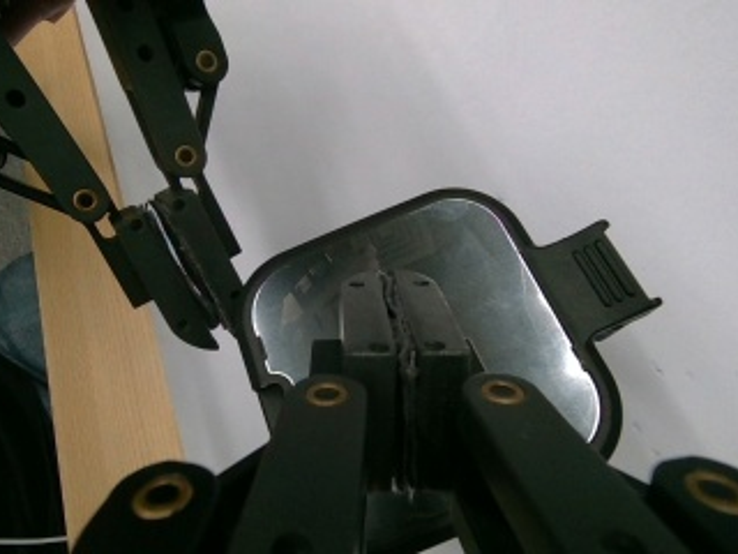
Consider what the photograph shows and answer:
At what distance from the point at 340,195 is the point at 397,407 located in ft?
0.537

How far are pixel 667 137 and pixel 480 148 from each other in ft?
0.265

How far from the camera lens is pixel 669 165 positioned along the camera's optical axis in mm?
223

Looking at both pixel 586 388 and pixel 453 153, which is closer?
pixel 586 388

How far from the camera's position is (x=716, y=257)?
8.15 inches

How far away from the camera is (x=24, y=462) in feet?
0.771

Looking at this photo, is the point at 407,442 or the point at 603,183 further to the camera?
the point at 603,183

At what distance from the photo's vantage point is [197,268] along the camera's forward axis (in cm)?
12.2

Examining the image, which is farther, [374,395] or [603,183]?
[603,183]

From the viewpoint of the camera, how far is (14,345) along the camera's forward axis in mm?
293

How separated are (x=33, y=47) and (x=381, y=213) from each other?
11.35 inches

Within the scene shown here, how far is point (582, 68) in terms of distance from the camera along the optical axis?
0.801 feet

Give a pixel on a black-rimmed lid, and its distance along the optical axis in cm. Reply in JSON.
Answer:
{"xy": [503, 305], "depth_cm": 11.6}

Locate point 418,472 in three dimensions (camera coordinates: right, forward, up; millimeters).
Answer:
(8, 79, -30)

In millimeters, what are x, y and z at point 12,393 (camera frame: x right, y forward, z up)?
(-198, 266, -65)

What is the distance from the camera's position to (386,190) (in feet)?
0.755

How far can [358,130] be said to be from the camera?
243mm

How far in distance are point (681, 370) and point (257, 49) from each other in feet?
0.814
